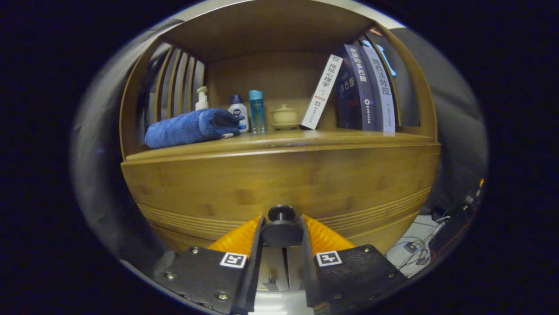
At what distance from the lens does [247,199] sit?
0.138 meters

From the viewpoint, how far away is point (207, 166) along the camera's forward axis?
12.9 centimetres

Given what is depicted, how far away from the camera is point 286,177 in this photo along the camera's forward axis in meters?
0.134

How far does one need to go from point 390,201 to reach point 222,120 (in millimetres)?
316

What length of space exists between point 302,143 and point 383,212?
157mm

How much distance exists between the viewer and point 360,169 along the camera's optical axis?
13.5 centimetres

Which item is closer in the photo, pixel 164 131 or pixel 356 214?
pixel 356 214

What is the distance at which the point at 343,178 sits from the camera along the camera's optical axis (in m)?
0.136

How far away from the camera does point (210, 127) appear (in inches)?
7.96

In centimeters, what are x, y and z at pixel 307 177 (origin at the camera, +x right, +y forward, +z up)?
(2.4, 13.5, -1.5)

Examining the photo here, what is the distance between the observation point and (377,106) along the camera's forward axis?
0.224 meters

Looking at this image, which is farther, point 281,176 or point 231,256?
point 281,176

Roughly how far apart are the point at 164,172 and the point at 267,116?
0.403 metres

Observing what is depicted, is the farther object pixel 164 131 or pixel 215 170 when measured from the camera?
pixel 164 131

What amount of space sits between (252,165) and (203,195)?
2.81 inches

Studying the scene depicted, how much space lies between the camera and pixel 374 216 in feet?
0.490

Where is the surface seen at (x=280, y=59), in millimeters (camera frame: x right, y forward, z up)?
(-6, 397, 445)
